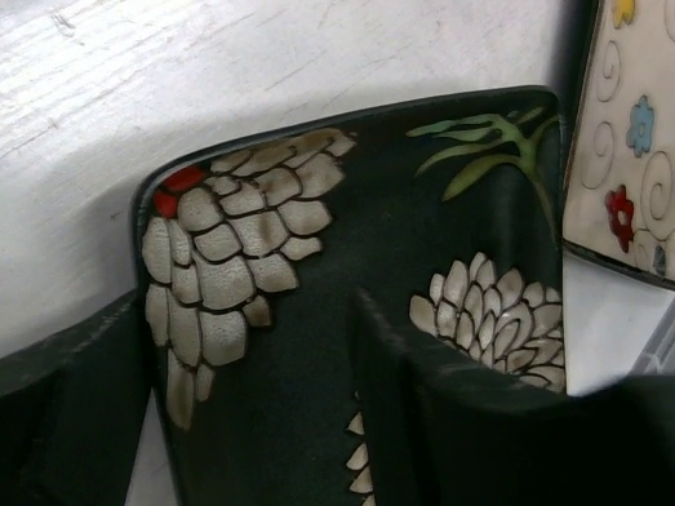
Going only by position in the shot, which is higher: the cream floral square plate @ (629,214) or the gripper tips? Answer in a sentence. The cream floral square plate @ (629,214) is higher in the shot.
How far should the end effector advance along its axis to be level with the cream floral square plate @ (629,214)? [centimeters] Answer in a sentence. The approach-axis offset between the TCP and the cream floral square plate @ (629,214) is 11.9 centimeters.
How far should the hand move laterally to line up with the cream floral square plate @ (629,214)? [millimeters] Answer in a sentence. The lateral offset of the cream floral square plate @ (629,214) from the gripper fingertips is 217 millimeters right.
